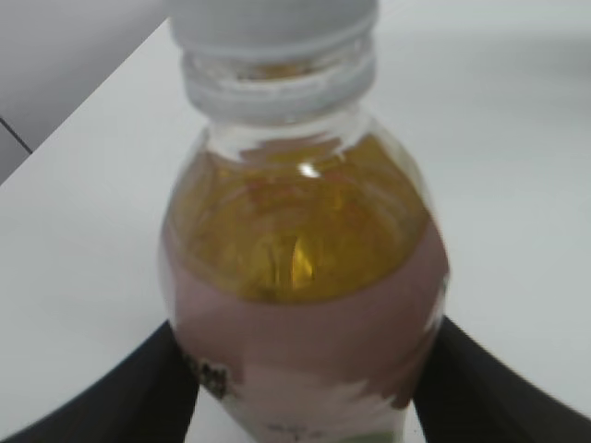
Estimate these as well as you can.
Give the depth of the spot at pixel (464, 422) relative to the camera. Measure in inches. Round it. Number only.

3

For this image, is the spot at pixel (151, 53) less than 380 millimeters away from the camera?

no

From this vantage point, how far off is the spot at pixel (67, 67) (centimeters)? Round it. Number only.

58

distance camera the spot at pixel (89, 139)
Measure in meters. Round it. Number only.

0.48

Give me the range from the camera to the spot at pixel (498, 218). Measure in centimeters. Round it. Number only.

29

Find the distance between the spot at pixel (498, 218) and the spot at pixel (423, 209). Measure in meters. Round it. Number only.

0.05

